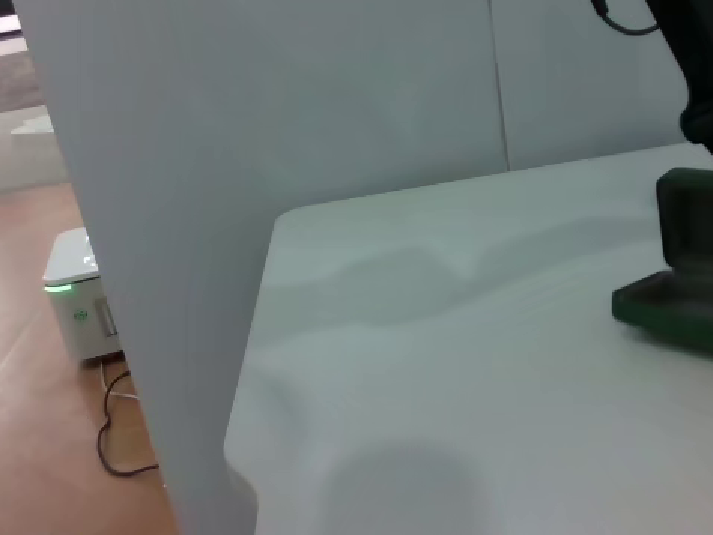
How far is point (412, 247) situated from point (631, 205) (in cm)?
17.4

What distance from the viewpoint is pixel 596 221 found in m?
0.673

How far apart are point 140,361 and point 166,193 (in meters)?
0.170

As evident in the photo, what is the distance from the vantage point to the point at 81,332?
7.041 ft

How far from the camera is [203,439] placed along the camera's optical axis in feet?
2.974

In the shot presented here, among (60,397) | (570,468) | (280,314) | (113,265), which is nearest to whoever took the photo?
(570,468)

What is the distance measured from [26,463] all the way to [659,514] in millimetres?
1676

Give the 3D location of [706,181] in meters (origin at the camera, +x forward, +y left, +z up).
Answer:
(0.525, -0.205, 0.051)

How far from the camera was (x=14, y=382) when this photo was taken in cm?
214.0

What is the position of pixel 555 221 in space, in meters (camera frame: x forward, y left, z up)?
(0.683, -0.151, 0.035)

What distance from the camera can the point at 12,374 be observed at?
2.178 m

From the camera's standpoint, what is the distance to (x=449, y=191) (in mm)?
771

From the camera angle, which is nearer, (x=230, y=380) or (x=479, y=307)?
(x=479, y=307)

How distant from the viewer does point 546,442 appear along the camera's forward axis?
0.442 m

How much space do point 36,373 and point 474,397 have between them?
73.72 inches

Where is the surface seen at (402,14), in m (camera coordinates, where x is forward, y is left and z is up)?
(0.751, -0.038, 0.211)

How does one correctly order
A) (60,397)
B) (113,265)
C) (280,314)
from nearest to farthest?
(280,314) < (113,265) < (60,397)

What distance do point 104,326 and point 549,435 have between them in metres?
1.826

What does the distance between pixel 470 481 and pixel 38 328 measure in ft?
6.982

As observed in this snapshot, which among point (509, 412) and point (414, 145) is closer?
point (509, 412)

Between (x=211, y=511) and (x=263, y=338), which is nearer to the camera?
(x=263, y=338)

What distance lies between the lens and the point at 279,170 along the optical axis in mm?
797

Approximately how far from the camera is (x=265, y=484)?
44.3 centimetres
